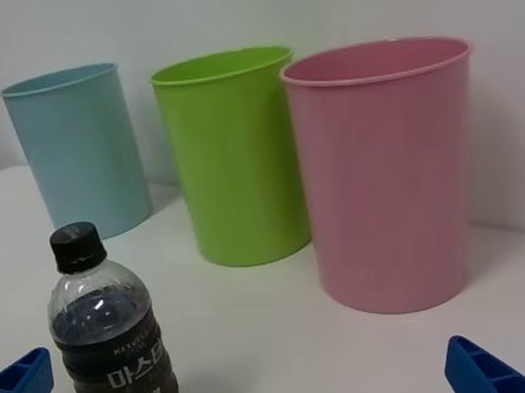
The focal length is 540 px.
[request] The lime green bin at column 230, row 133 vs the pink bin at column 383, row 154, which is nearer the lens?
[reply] The pink bin
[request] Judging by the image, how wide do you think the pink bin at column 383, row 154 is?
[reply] 14.5 centimetres
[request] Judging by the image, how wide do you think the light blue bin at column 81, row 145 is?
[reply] 14.3 centimetres
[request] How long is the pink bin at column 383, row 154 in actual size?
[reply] 26.5 centimetres
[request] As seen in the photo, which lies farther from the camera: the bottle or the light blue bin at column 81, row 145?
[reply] The light blue bin
